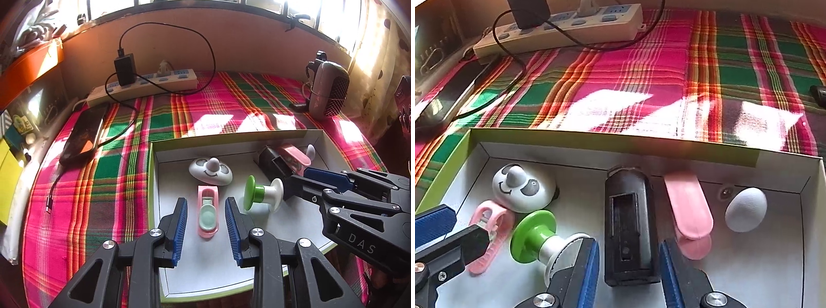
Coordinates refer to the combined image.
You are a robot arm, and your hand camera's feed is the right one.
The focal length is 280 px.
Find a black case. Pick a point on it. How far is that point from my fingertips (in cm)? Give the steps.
Where the fingertips would meet: pixel (628, 253), depth: about 12.9 cm
Black case: pixel (631, 231), depth: about 13.5 cm
Ahead = object depth - fingertip depth = 13.5 - 12.9 = 0.6 cm
Right of the fingertips: about 0.1 cm
Down from the fingertips: about -1.0 cm
Distance = sqrt(ahead^2 + right^2 + down^2) = sqrt(0.6^2 + 0.1^2 + (-1.0)^2) = 1.2 cm
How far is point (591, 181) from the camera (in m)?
0.182
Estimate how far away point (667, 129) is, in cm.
20.3
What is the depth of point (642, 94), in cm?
23.5
